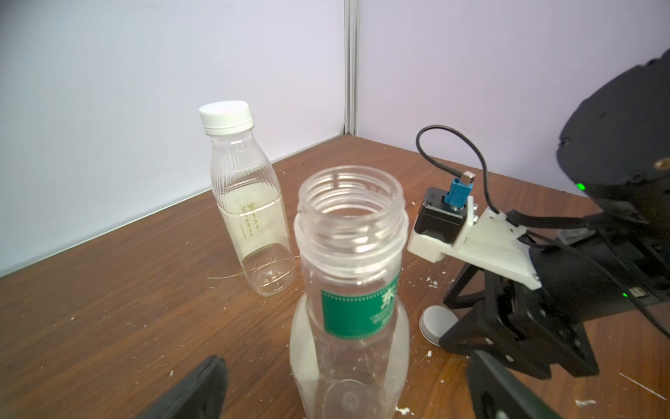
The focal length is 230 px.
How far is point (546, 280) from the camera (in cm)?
16.3
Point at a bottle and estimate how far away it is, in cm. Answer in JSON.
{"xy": [245, 184], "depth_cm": 22.1}
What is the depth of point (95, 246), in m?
0.385
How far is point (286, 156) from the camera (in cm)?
64.2
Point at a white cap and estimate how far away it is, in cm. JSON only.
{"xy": [226, 117], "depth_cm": 19.0}
